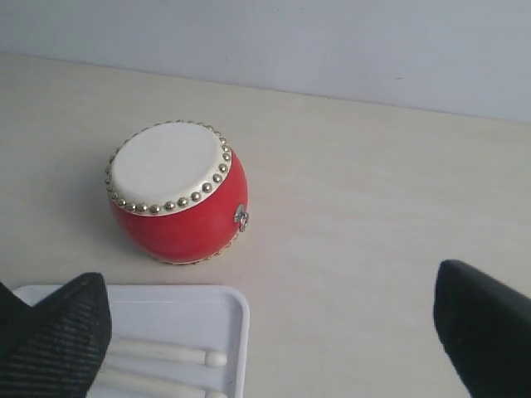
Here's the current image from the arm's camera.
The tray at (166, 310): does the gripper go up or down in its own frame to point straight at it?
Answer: Down.
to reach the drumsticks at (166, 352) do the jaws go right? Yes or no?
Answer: No.
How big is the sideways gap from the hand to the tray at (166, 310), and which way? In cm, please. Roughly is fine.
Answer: 10 cm left.
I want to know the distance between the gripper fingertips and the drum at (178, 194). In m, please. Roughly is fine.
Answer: 0.26 m.
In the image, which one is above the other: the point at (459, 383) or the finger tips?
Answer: The finger tips.
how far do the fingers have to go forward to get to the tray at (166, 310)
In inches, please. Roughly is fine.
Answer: 9 in.
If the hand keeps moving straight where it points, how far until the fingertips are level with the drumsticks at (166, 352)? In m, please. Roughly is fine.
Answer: 0.20 m.
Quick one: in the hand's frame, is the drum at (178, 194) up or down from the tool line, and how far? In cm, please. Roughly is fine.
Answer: 6 cm down.
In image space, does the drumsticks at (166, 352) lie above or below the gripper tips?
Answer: Below.
